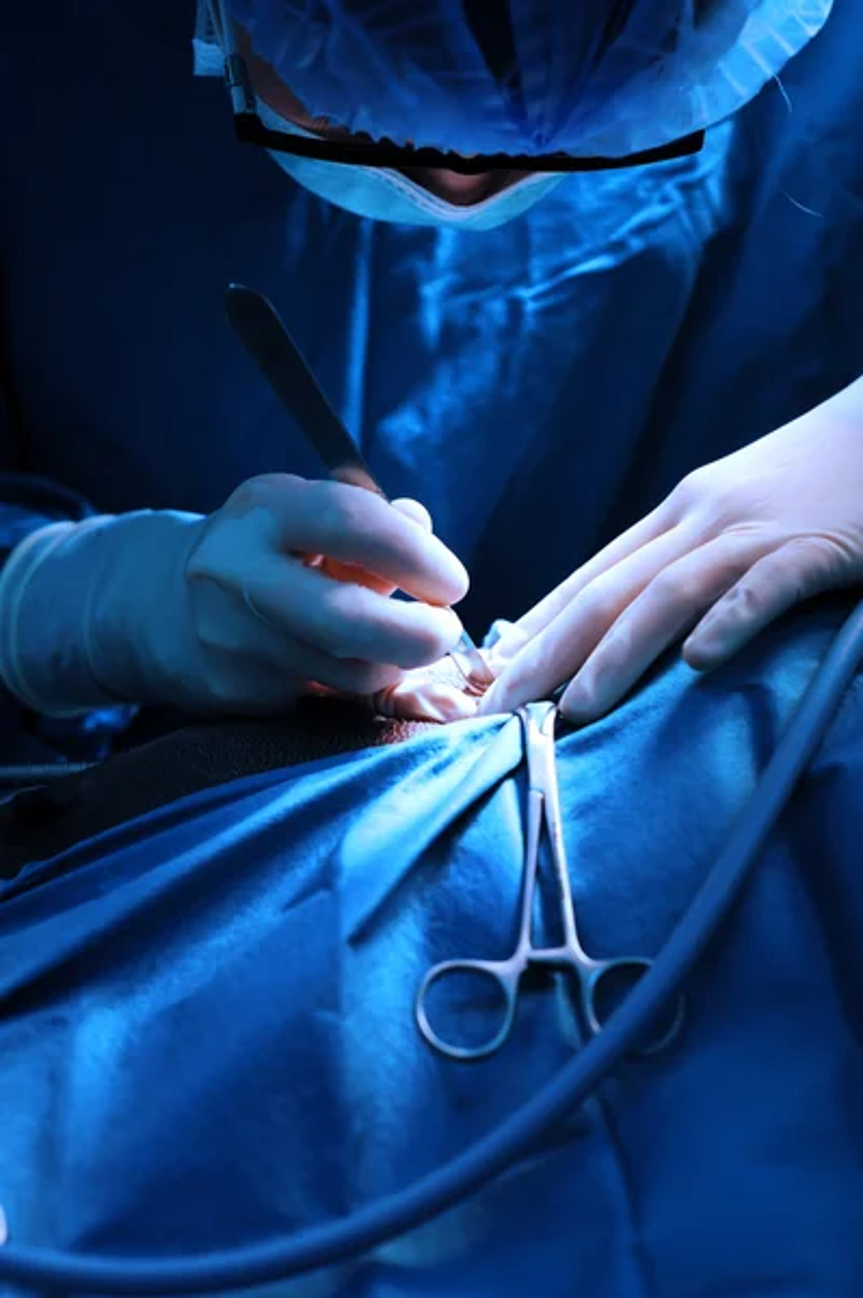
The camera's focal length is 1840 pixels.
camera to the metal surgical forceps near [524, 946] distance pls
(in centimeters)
53.5 cm

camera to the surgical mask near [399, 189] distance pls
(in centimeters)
71.6 cm

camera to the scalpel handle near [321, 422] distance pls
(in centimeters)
64.4 cm

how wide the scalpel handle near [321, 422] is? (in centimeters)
1.2 cm

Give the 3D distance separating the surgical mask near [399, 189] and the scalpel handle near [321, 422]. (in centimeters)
12.6 cm

